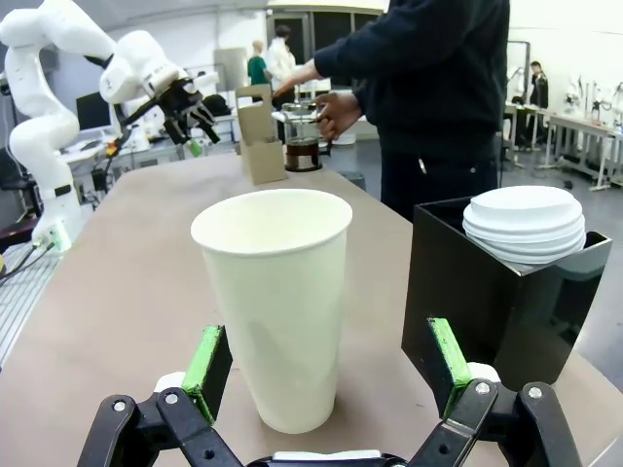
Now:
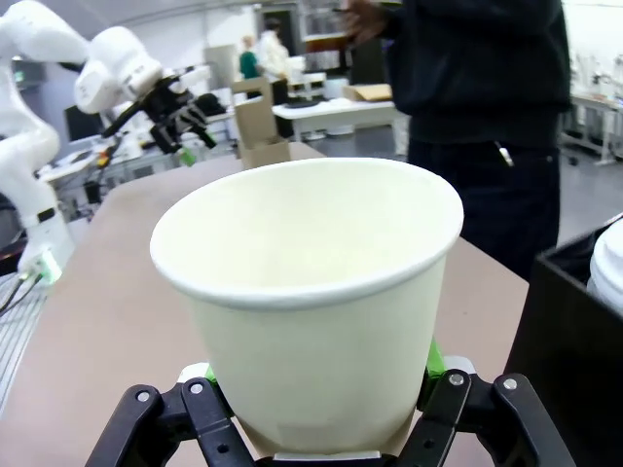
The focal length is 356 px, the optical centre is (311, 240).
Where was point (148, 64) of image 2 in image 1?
[167, 66]
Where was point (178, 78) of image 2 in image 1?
[192, 80]
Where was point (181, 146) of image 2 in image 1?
[190, 138]
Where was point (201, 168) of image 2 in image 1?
[205, 163]
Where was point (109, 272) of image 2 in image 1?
[121, 237]
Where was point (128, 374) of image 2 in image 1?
[134, 305]
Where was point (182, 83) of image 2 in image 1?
[194, 85]
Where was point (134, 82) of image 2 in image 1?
[154, 80]
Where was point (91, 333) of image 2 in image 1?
[105, 278]
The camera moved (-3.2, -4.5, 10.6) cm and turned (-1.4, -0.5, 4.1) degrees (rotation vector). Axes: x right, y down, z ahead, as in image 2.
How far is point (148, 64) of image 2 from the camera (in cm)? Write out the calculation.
Same point in image 1: (167, 66)
Lens distortion: too large to triangulate
Depth: about 54.4 cm
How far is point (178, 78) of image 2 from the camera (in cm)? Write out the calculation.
Same point in image 1: (192, 80)
Lens distortion: too large to triangulate
Depth: about 55.0 cm
